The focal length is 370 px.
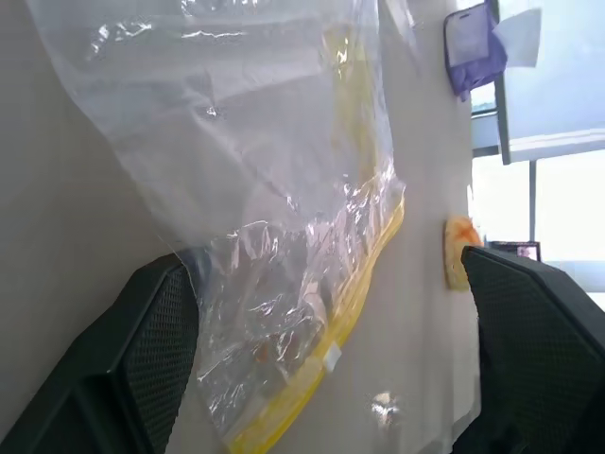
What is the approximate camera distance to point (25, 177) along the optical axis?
0.063 m

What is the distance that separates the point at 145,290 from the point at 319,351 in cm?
6.7

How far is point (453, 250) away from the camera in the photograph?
348 millimetres

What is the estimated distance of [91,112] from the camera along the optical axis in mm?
68

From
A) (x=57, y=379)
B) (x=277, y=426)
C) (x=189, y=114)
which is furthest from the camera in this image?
(x=277, y=426)

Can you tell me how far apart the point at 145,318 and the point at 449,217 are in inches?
14.23

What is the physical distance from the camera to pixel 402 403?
0.727 feet

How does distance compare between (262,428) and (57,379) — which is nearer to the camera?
(57,379)

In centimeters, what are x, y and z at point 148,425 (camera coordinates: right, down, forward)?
(-2.7, 3.4, 6.6)

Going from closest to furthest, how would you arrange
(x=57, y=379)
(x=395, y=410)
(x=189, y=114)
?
(x=57, y=379)
(x=189, y=114)
(x=395, y=410)

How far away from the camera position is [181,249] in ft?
0.279

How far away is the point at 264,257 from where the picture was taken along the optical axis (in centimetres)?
10.4

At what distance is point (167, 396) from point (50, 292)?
29mm

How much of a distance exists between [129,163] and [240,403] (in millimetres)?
65

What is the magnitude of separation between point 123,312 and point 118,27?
5.4cm

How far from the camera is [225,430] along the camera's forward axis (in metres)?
0.092

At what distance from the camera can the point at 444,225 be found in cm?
35.9

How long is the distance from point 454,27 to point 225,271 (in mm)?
463

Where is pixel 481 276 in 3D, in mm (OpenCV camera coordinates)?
(44, 11, 92)

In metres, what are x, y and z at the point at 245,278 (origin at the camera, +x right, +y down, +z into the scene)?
(-0.015, 0.012, 0.099)

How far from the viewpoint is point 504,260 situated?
3.18 inches

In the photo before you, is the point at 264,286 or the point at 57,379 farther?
the point at 264,286
